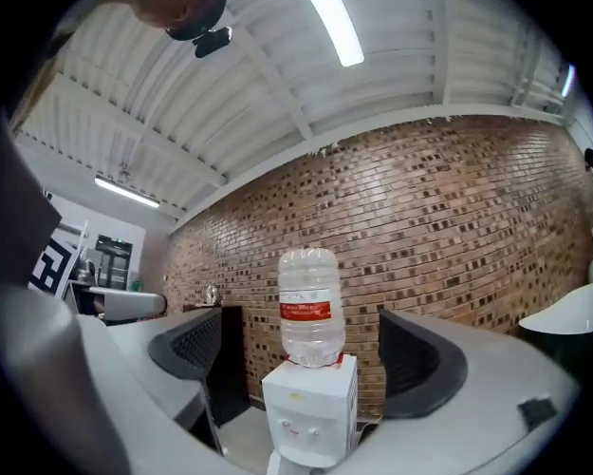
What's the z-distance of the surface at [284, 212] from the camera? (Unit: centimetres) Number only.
125.8
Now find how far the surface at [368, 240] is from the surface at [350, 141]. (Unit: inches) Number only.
39.1
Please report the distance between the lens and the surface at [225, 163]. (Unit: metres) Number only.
1.776
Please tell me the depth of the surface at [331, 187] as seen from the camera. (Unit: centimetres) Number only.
111.8
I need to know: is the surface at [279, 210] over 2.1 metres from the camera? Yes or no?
no
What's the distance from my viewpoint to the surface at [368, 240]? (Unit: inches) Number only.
34.9
